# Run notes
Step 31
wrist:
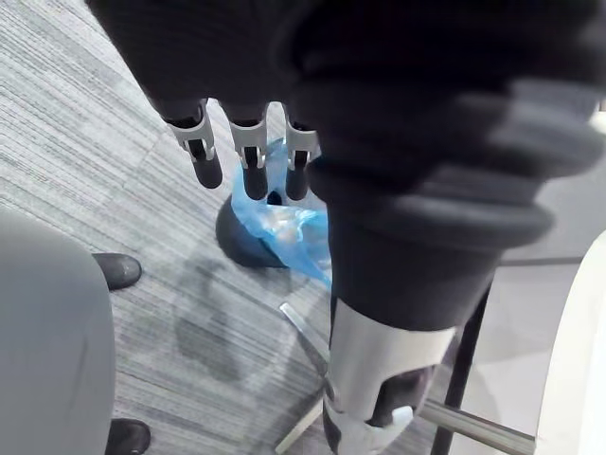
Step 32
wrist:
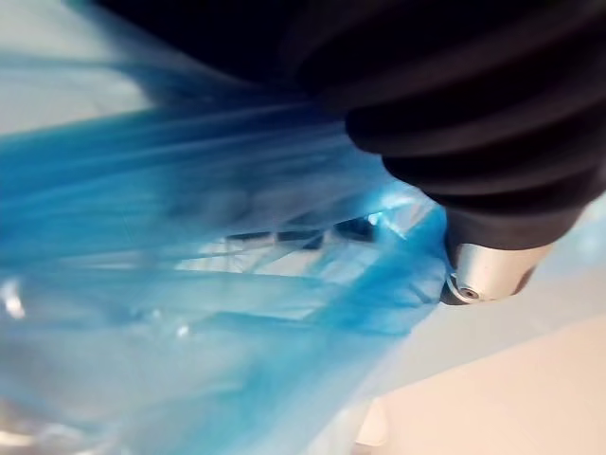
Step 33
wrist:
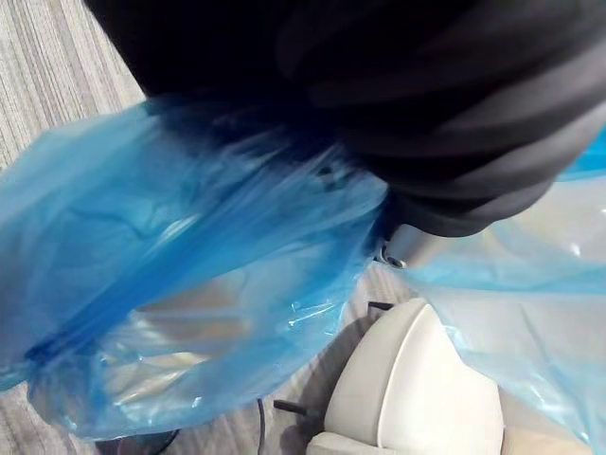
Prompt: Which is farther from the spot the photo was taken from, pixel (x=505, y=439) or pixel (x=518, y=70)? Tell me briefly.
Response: pixel (x=505, y=439)

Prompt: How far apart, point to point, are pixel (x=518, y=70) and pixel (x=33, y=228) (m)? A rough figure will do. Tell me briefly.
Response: Just about 0.14 metres.

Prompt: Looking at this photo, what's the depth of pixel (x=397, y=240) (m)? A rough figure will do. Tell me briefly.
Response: 0.09 metres.

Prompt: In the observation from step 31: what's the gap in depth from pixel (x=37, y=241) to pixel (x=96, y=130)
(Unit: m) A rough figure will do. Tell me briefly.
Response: About 0.34 metres further away.

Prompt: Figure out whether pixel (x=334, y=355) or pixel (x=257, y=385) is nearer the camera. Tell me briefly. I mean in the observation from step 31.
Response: Pixel (x=334, y=355), it seems.

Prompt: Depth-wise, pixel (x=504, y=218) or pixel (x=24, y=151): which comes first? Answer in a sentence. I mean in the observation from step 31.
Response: Pixel (x=504, y=218) sits closer.

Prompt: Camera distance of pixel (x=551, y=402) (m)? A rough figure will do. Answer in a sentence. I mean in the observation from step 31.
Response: Its depth is about 0.18 metres.

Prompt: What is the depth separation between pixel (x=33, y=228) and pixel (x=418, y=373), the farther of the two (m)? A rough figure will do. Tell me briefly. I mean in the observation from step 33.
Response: About 0.52 metres.

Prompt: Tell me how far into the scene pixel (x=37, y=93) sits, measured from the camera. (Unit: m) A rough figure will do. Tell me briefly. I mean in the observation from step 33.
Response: 0.51 metres, roughly.

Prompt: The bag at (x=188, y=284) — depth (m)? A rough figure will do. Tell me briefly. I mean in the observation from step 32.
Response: Around 0.13 metres.

